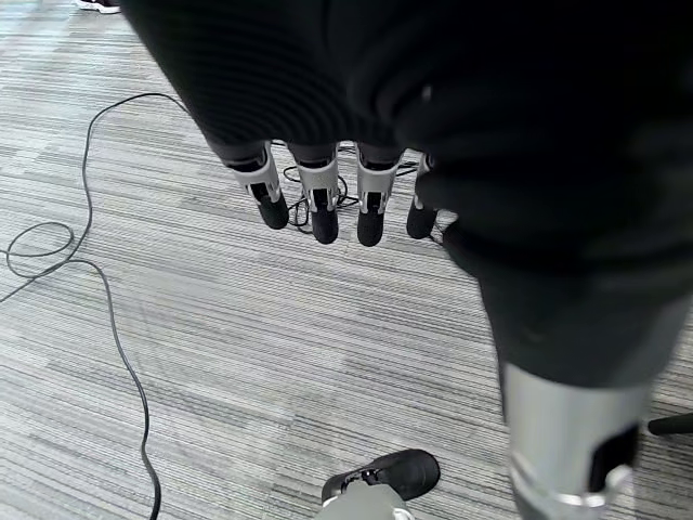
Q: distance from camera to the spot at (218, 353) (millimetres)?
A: approximately 616 millimetres
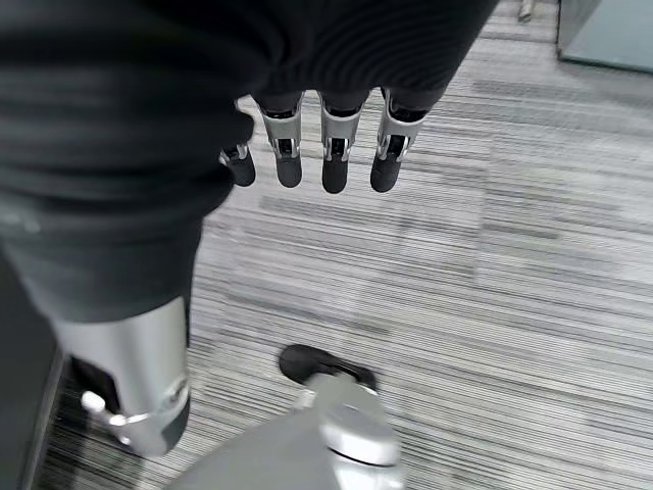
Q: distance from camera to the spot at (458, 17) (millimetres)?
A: approximately 61 millimetres
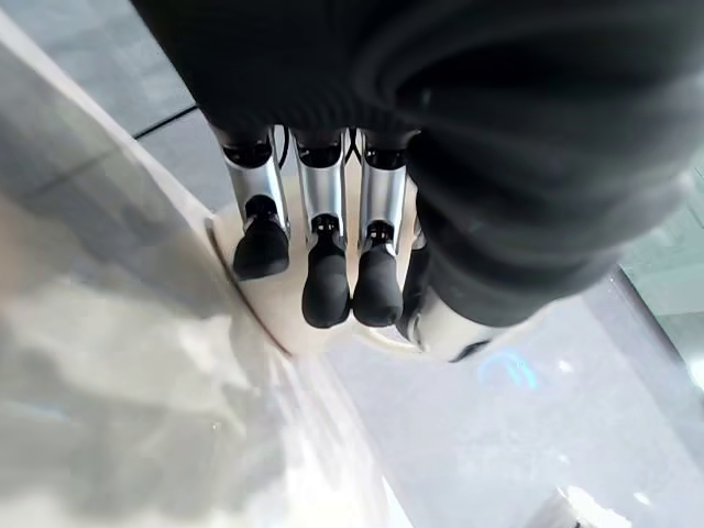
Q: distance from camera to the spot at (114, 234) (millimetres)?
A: approximately 117 millimetres
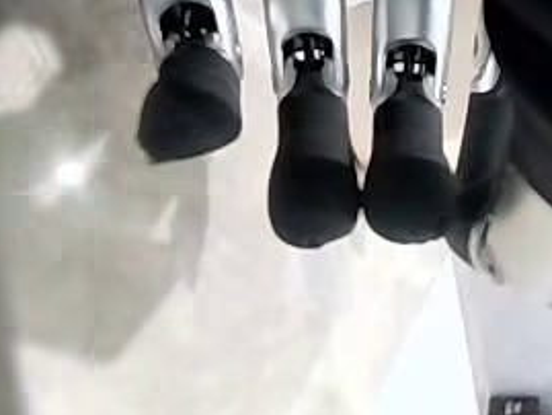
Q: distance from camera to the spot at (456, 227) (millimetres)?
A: approximately 129 millimetres
